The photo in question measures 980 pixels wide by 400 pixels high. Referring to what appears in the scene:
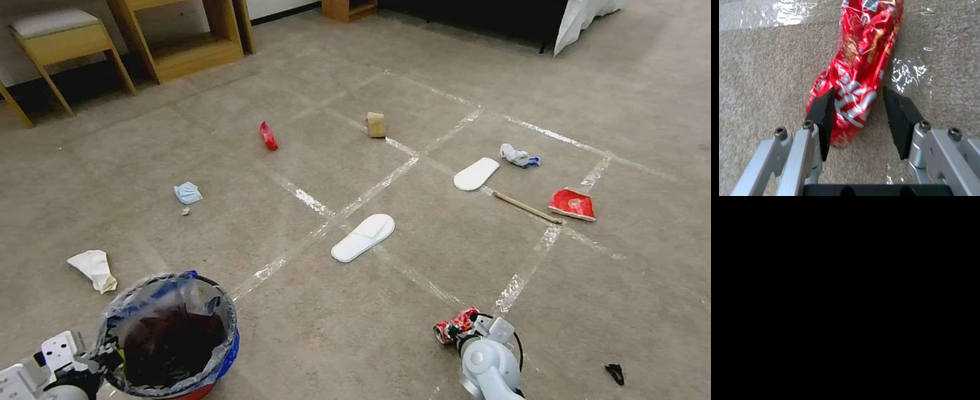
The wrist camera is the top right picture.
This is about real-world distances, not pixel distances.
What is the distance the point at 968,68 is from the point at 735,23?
1.136 feet

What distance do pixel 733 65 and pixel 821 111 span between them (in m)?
0.234

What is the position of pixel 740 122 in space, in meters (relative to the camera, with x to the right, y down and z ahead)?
(-0.179, 0.031, 0.214)

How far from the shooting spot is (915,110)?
9.1cm

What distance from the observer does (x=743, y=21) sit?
0.230m

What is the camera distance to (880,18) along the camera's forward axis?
128 millimetres

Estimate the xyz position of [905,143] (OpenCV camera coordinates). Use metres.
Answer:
(0.036, 0.023, 0.087)

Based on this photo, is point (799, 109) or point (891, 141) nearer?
point (891, 141)

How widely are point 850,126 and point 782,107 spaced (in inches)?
4.51

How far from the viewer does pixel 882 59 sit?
5.18 inches

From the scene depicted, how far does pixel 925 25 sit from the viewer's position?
0.143 m

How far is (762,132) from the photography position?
0.650 ft

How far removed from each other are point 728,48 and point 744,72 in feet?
0.185

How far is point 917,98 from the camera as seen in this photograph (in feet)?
0.457

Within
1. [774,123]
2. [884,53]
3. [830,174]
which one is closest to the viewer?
[884,53]

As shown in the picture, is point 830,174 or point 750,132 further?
point 750,132

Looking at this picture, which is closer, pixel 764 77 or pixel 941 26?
pixel 941 26

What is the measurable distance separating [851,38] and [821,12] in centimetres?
7.6

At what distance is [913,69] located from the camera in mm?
143

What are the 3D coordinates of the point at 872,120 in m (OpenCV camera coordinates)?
(0.025, 0.019, 0.152)

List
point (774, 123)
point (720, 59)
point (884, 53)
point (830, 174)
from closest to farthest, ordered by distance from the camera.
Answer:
point (884, 53), point (830, 174), point (774, 123), point (720, 59)

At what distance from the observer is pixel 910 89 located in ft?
0.467

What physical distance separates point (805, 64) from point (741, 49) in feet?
0.439
